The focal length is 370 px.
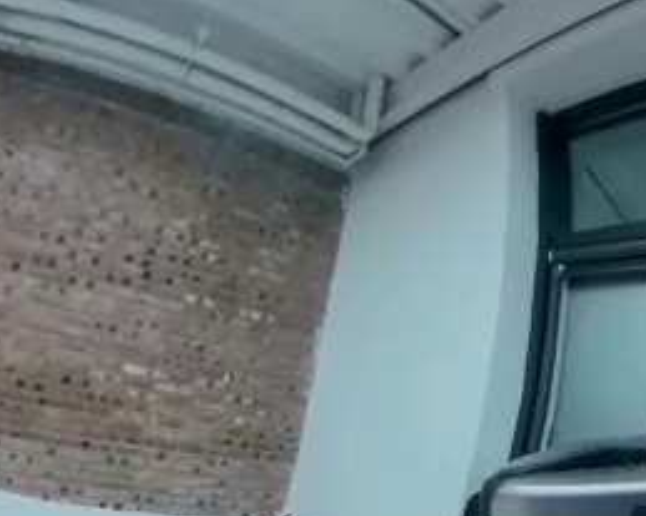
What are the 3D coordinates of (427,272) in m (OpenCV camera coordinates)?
(0.461, 0.058, 1.672)

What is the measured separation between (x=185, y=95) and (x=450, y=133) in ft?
4.461

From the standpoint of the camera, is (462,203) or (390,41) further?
(390,41)

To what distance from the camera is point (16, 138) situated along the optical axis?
1.506m

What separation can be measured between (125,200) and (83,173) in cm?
25.4

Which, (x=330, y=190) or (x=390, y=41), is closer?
(x=390, y=41)

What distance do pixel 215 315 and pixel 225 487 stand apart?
3.128 feet

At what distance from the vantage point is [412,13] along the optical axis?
1.720 meters

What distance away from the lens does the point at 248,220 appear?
209.9 cm

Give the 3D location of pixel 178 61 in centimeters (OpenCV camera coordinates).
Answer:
(-65.3, -96.9, 169.1)

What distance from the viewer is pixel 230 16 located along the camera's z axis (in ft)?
6.043

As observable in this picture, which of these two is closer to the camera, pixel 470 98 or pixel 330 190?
pixel 470 98

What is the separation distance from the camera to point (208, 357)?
182.8 centimetres

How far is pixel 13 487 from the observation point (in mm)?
1168

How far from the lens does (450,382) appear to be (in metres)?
1.350

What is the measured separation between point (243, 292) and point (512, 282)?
4.278 feet

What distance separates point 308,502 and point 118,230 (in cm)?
174.3

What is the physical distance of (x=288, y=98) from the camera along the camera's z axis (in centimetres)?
186.8

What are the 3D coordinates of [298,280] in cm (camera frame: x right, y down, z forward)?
(-14.3, 12.7, 220.3)

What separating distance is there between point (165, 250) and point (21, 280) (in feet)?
2.354

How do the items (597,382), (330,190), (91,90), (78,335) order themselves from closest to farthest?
(597,382)
(78,335)
(91,90)
(330,190)

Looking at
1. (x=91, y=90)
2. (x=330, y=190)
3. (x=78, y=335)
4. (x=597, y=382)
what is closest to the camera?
(x=597, y=382)

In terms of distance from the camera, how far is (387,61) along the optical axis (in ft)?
6.687
